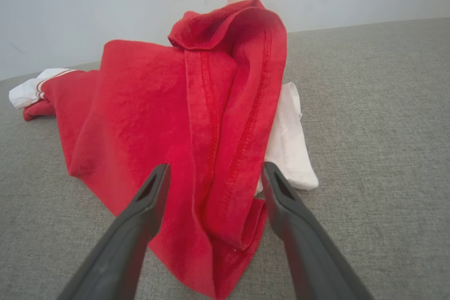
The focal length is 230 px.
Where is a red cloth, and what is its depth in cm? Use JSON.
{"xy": [175, 105], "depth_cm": 15.5}
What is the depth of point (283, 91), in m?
0.176
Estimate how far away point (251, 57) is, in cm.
16.8
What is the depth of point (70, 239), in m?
0.164
